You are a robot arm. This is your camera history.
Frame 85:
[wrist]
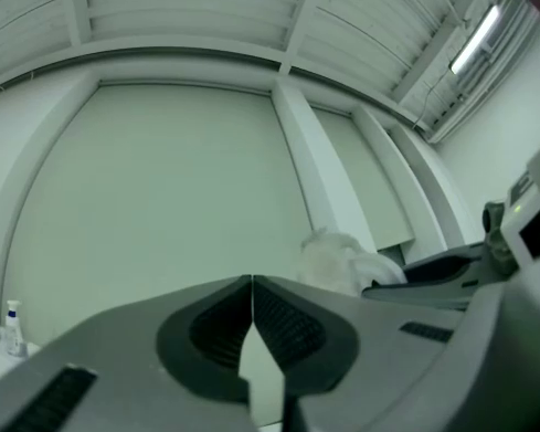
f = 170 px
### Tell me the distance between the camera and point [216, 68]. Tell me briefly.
The range from the camera to point [216, 68] is 0.953 metres.

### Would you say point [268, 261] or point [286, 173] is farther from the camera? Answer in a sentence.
Seen from the camera, of point [268, 261] and point [286, 173] the further one is point [286, 173].

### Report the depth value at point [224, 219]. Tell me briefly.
From the lens, point [224, 219] is about 0.698 metres away.

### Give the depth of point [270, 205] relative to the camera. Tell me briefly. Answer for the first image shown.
From the lens, point [270, 205] is about 0.814 metres away.

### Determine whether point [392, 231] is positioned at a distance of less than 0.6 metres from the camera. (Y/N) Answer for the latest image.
N.

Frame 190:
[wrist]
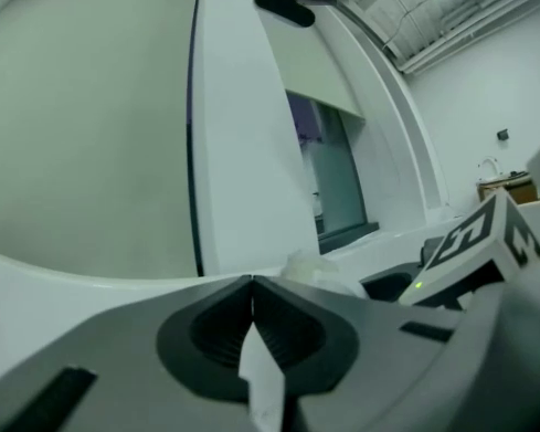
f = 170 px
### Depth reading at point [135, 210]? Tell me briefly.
Along the camera's viewing axis, point [135, 210] is 0.338 metres out.

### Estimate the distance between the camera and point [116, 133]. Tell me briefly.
Measured from the camera, point [116, 133] is 0.310 metres away.

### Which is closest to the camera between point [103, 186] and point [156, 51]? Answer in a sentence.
Of the two, point [103, 186] and point [156, 51], the one nearest the camera is point [103, 186].

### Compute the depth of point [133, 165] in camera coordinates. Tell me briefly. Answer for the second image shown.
The camera sees point [133, 165] at a depth of 0.342 metres.

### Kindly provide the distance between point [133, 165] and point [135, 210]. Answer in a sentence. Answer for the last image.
Point [135, 210] lies at a distance from point [133, 165] of about 0.123 metres.

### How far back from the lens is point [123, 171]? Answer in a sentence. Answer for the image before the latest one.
The distance between the camera and point [123, 171] comes out to 0.591 metres.

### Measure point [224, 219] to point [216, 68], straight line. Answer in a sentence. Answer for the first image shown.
In the real scene, point [224, 219] and point [216, 68] are separated by 1.193 metres, point to point.

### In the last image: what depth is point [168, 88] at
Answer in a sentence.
The estimated depth of point [168, 88] from the camera is 0.383 metres.

